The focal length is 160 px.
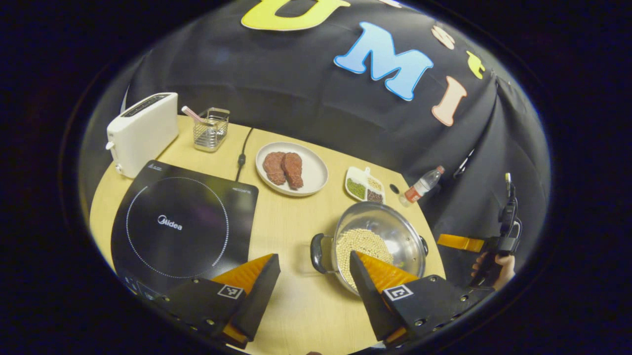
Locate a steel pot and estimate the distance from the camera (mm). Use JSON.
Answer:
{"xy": [395, 231], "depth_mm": 375}

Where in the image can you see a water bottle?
(422, 186)

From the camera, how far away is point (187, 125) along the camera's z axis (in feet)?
1.336

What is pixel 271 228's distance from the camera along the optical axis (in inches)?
11.92

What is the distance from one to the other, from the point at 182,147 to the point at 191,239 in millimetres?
344

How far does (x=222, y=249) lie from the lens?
19.0 centimetres

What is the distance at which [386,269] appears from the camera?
10.1 centimetres

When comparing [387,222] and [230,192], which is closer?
[230,192]

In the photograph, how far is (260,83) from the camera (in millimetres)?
426

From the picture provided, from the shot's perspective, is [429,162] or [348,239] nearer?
[348,239]

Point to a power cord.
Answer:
[242,158]

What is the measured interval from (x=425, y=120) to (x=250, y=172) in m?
0.793

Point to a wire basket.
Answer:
[211,129]

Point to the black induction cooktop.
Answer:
[182, 224]

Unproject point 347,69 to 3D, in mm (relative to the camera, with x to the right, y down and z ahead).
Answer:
(111, -440, 407)

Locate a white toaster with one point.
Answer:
(143,130)

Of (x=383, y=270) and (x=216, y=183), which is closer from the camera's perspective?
(x=383, y=270)

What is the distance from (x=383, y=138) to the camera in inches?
25.89

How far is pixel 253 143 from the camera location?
0.487 meters

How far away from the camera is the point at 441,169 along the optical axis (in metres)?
0.487

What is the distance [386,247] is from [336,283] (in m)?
0.186

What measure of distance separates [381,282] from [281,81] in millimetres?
611

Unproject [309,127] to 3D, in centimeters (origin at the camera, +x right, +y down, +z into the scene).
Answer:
(-2.3, -24.2, 59.9)
